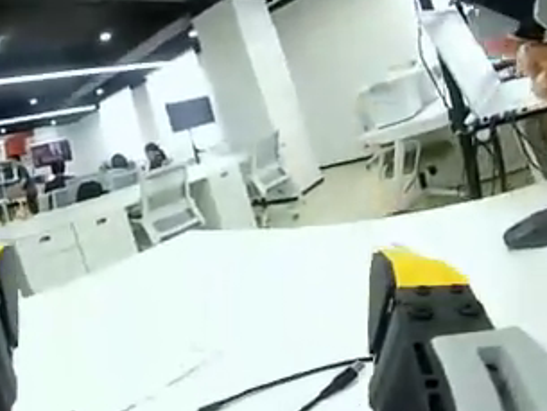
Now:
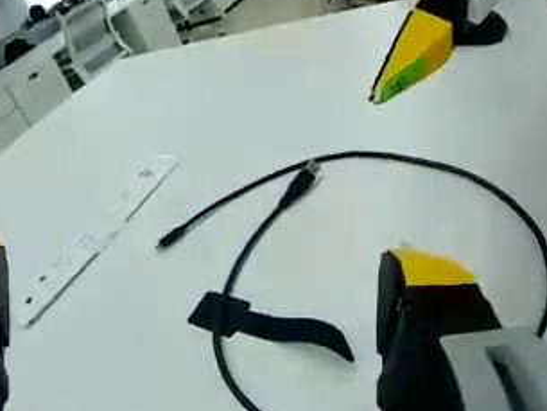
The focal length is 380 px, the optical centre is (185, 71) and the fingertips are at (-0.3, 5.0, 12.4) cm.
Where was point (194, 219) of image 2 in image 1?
[236, 397]
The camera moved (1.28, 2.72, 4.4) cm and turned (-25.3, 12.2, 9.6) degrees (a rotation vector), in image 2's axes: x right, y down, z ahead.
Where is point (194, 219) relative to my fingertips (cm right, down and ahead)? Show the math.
Same point in image 1: (236, 397)
Lens distortion: too large to triangulate
Depth by eye ≈ 37.2 cm
Right of the camera ≈ 0.9 cm
Down from the camera ≈ 15.4 cm
From the fingertips = (right, down, depth) − fingertips = (0.9, 15.4, 37.2) − (-0.3, 5.0, 12.4) = (1.2, 10.4, 24.8) cm
Would closing now pinch that exact spot? no
